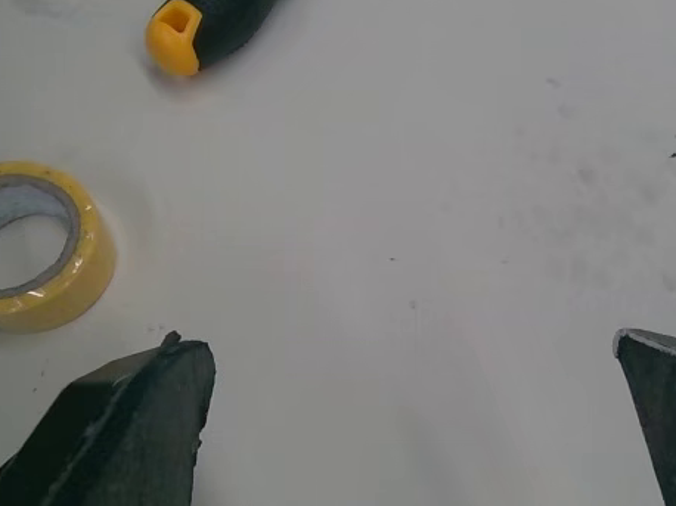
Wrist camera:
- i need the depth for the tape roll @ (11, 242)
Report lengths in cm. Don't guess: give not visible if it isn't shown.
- It's 18.2 cm away.
